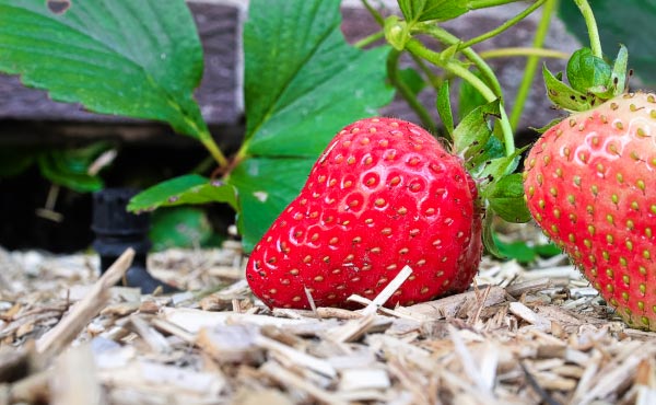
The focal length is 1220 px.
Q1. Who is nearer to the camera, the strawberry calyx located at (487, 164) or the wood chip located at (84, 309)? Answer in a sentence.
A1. The wood chip is nearer the lens.

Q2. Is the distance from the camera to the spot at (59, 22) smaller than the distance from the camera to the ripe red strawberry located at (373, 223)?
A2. no

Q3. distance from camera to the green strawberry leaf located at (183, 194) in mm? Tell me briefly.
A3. Somewhere near 251 millimetres.

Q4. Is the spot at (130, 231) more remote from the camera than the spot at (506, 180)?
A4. yes

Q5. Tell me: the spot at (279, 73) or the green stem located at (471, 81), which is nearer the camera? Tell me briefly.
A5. The green stem located at (471, 81), it seems.

